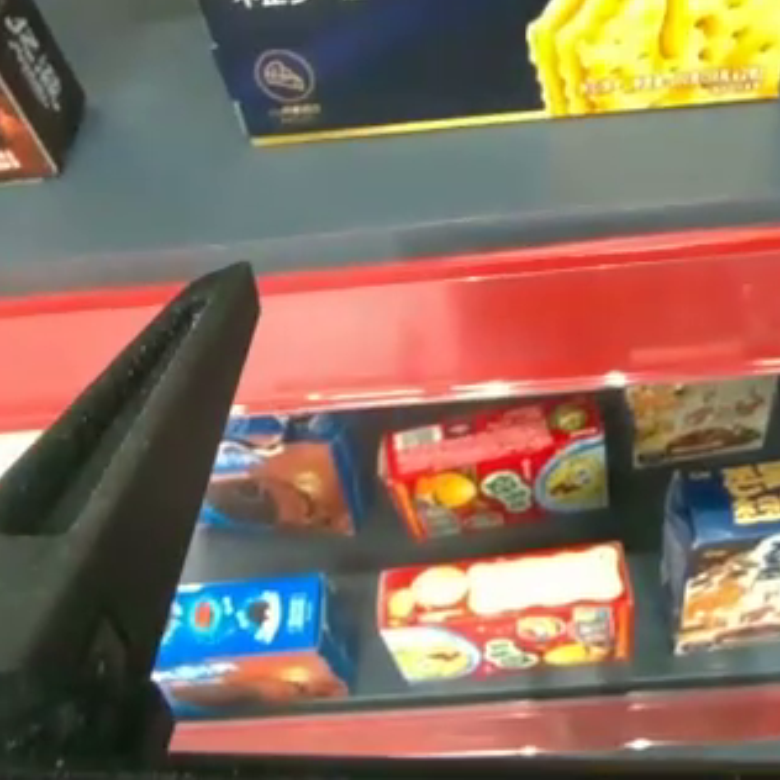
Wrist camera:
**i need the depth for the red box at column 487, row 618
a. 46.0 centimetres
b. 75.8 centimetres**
a

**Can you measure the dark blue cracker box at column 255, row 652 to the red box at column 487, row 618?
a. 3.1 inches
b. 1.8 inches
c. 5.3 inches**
c

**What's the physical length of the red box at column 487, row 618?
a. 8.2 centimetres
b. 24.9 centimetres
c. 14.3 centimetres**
c

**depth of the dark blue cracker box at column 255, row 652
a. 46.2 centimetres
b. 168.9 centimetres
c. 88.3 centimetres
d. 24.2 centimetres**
a

